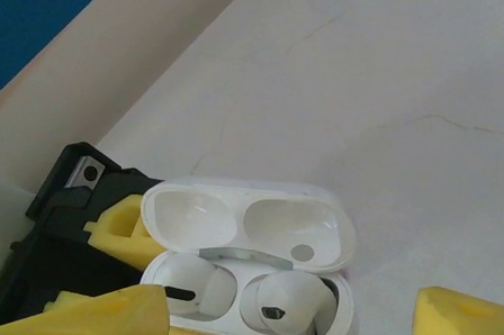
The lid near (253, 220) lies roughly 23 mm from the fingertips.
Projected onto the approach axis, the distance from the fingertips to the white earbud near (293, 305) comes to 12 mm.
